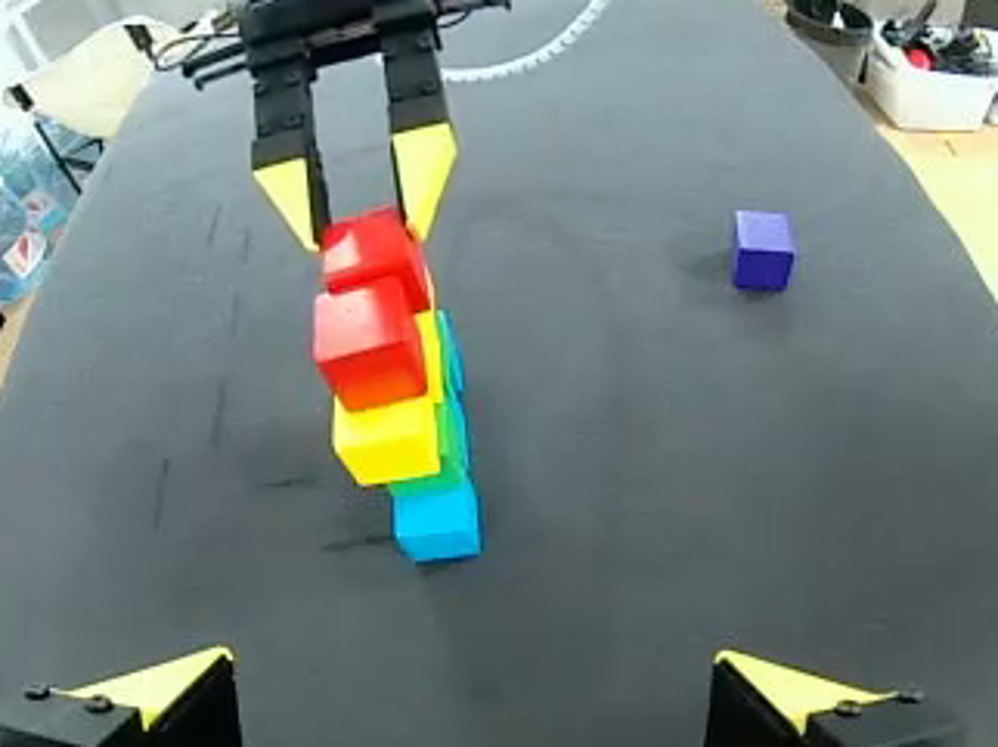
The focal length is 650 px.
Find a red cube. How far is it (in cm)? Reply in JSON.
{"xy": [367, 354], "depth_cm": 20.1}
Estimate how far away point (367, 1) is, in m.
0.22
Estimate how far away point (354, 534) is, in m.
0.30
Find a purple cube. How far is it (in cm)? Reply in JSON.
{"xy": [767, 252], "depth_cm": 30.4}
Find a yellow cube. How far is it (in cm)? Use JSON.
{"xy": [388, 441], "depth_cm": 21.5}
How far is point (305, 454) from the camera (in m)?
0.33
